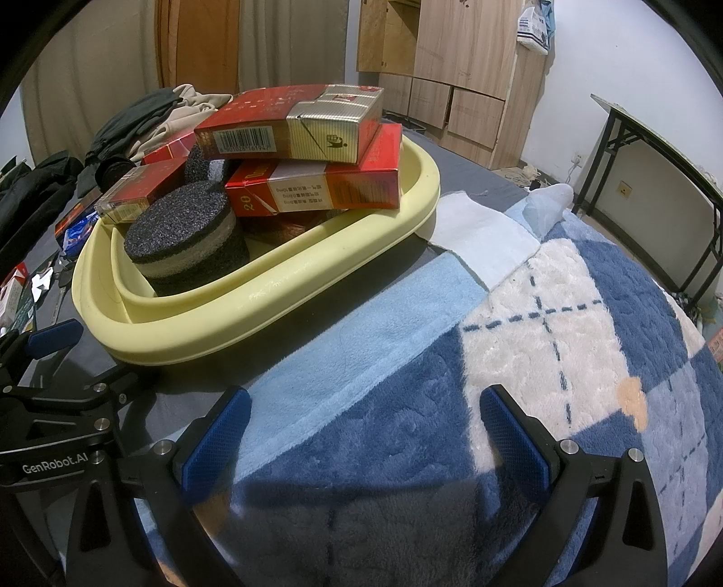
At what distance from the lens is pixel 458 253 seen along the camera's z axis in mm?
147

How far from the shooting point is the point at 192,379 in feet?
0.369

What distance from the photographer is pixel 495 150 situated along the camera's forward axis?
4.201 ft

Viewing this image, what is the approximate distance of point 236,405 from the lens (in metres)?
0.090

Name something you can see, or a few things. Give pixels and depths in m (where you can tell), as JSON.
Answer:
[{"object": "blue-and-white blanket", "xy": [542, 361], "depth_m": 0.106}, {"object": "folding table", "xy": [669, 158]}, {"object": "pale yellow basin", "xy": [280, 307], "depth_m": 0.104}]

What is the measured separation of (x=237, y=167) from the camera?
138 mm

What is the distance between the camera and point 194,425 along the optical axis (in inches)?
2.84

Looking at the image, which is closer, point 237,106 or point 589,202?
point 237,106

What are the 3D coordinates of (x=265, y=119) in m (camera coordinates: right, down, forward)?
(-0.044, -0.083, 0.096)

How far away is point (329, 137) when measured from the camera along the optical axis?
0.102 m

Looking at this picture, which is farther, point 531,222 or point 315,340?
point 531,222

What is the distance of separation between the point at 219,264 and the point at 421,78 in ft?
6.345

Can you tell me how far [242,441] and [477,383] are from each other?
9.9 cm

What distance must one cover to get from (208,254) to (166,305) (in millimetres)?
32

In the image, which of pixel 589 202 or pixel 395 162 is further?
pixel 589 202

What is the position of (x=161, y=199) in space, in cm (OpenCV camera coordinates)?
(-12.9, -6.8, 13.0)

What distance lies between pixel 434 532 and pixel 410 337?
0.270ft

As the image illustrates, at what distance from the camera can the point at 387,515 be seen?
3.03 inches
